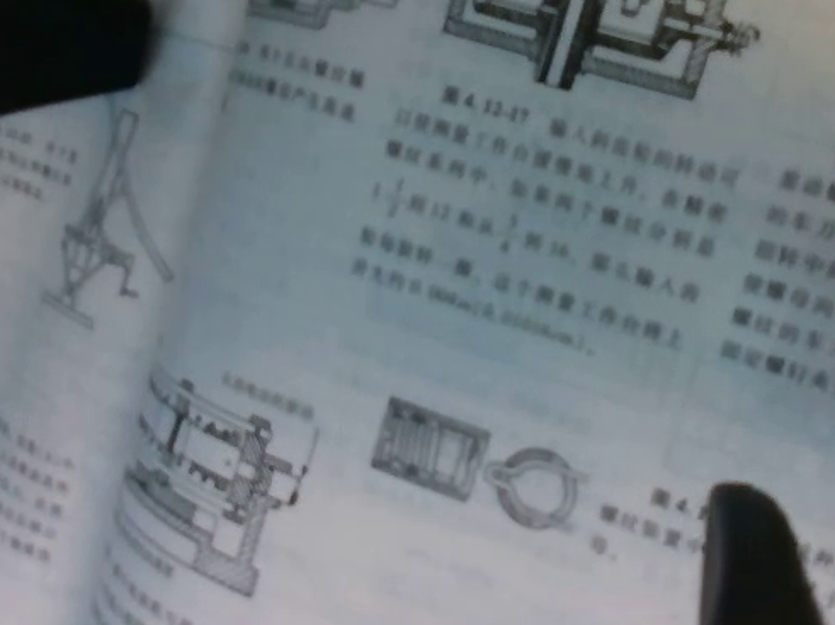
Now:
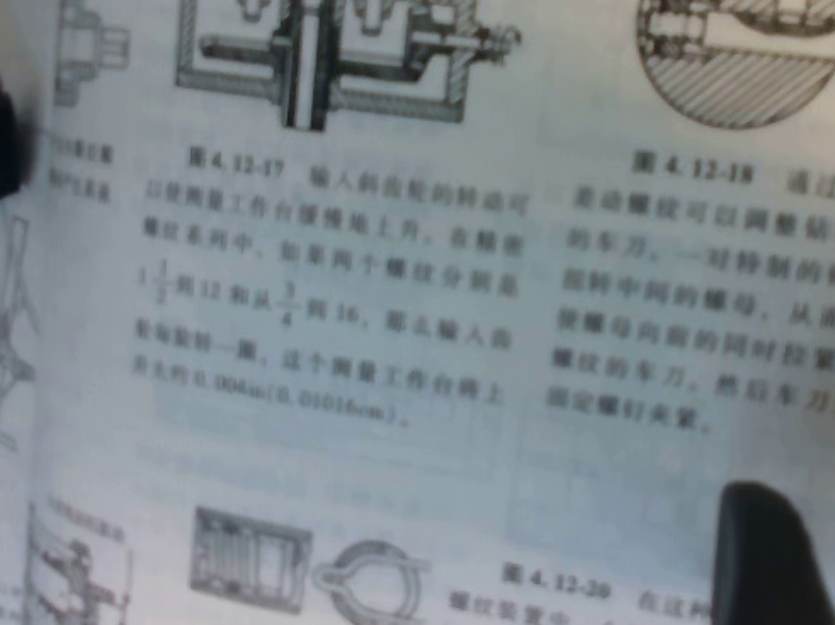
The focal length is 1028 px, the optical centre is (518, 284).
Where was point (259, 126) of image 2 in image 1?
[513, 77]
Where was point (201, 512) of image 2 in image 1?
[394, 401]
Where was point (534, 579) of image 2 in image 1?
[679, 506]
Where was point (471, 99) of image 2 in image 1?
[706, 81]
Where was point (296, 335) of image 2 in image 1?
[510, 261]
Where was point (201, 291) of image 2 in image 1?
[431, 211]
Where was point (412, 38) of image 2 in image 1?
[664, 22]
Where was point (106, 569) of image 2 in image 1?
[287, 443]
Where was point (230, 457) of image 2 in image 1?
[424, 360]
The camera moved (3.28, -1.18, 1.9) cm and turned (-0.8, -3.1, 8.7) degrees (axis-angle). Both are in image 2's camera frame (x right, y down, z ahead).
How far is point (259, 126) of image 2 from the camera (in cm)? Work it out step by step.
Match in image 1: (513, 77)
Lens distortion: small
Corrected for the turn = (513, 77) rotated by (0.8, 3.1, -8.7) degrees = (536, 61)
Parallax in x = 536 - 259 = 277 px
Pixels from centre = 536 - 518 = 18 px
Depth = (focal length × move right - pixels from centre × move ahead) / parallax = (1028 × 3.28 - 18 × 1.9) / 277 = (3371.84 - 34.2) / 277 = 3337.64 / 277 = 12.0 cm
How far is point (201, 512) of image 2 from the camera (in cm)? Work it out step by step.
Match in image 1: (394, 401)
Lens distortion: small
Corrected for the turn = (394, 401) rotated by (0.8, 3.1, -8.7) degrees = (468, 399)
Parallax in x = 468 - 201 = 267 px
Pixels from centre = 468 - 518 = -50 px
Depth = (focal length × move right - pixels from centre × move ahead) / parallax = (1028 × 3.28 - (-50) × 1.9) / 267 = (3371.84 - (-95)) / 267 = 3466.84 / 267 = 13.0 cm
